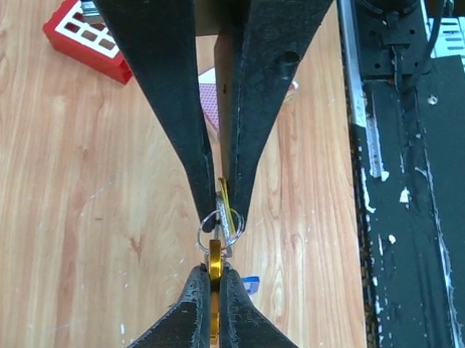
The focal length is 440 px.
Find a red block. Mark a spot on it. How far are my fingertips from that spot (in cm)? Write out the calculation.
Where the fingertips would meet: at (216, 277), depth ≈ 14.9 cm
Red block: at (80, 39), depth ≈ 43.1 cm
Ahead = object depth − fingertip depth = 43.1 − 14.9 = 28.2 cm
Right of the fingertips ≈ -13.8 cm
Down from the fingertips ≈ -20.5 cm
Total distance = √(ahead² + right² + down²) = √(28.2² + (-13.8)² + (-20.5)²) = 37.5 cm
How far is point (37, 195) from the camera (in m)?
0.421
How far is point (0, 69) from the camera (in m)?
0.465
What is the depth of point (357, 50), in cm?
45.0
